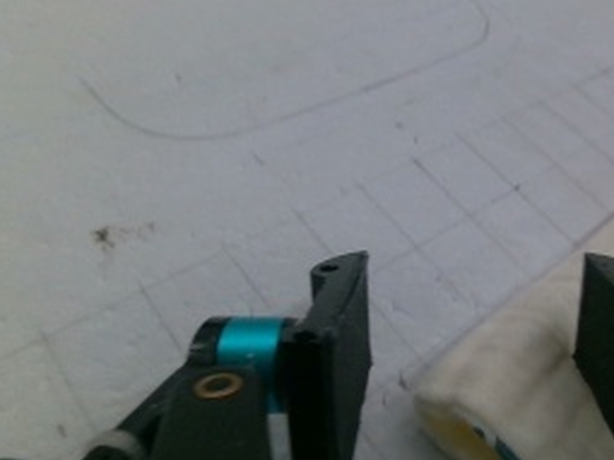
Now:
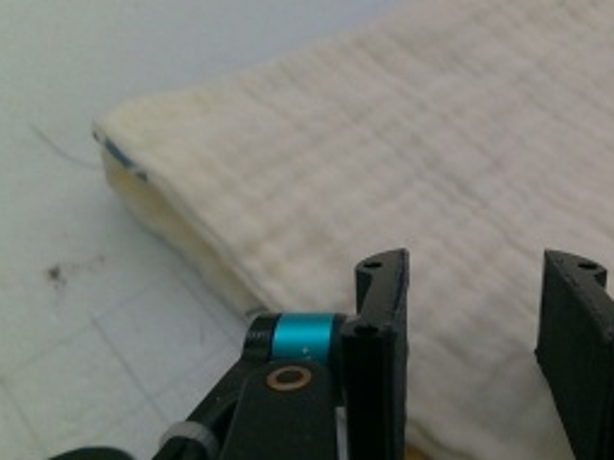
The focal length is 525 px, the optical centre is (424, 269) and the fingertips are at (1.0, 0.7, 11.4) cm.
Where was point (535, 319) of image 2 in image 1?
[575, 323]
